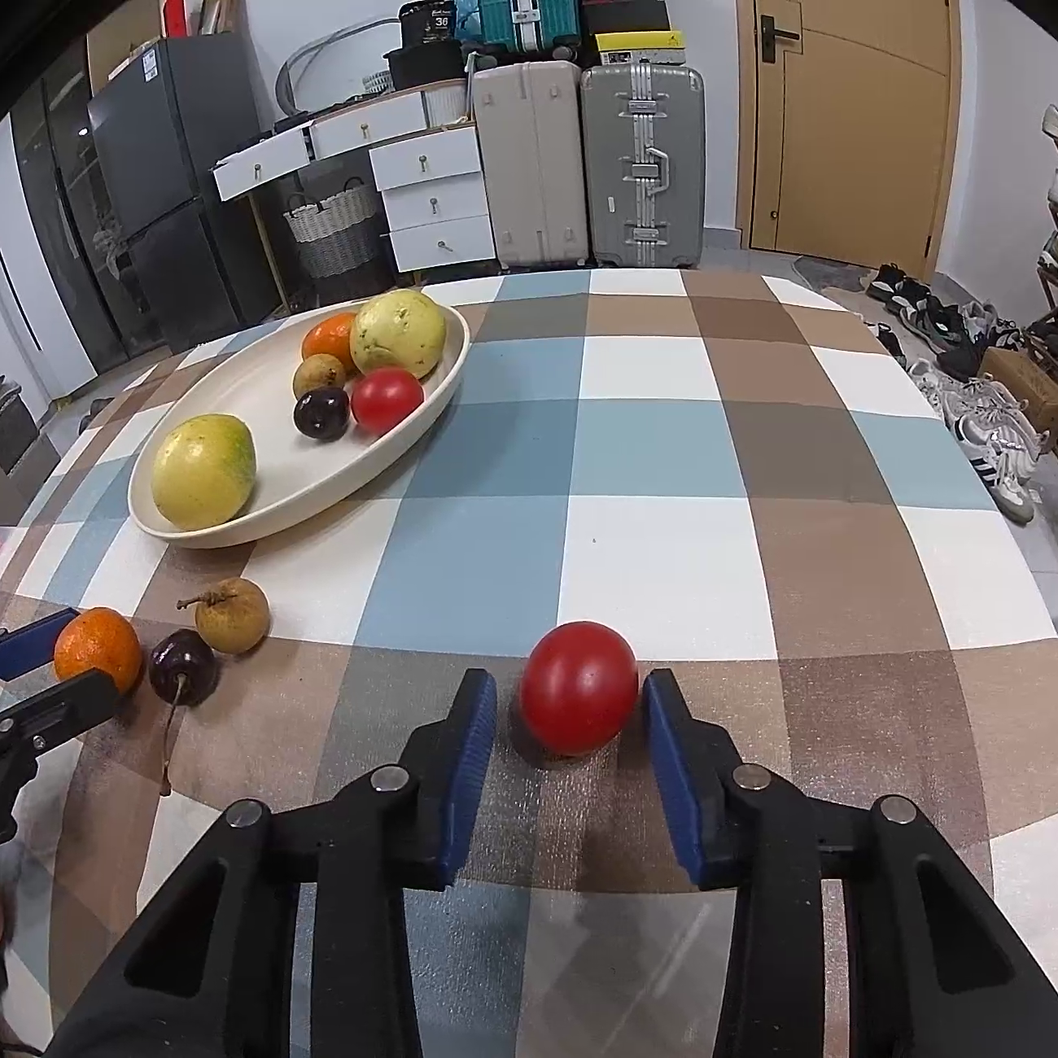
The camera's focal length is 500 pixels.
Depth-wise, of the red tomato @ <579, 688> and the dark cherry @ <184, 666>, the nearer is the red tomato.
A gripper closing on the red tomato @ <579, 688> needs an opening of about 1.2 in.
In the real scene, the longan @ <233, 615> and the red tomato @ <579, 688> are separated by 5.0 in, point to point.
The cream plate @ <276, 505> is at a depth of 6.6 in.
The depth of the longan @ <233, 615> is 5.9 in.
